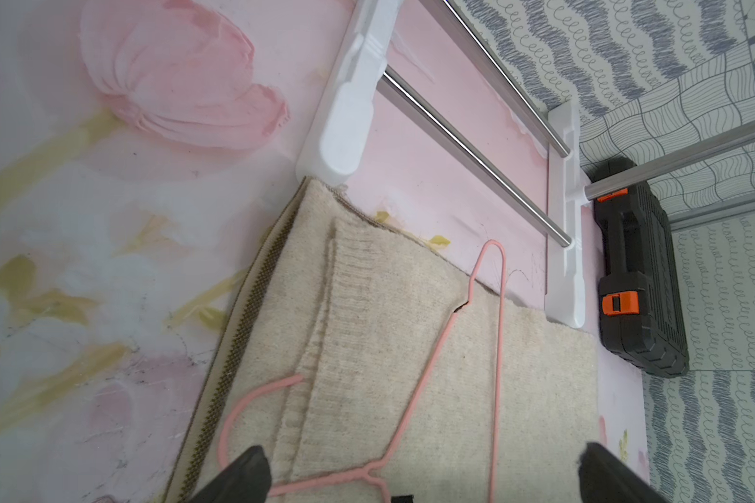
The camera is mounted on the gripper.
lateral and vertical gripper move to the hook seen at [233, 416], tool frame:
left by 106 mm and down by 55 mm
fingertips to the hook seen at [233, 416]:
136 mm
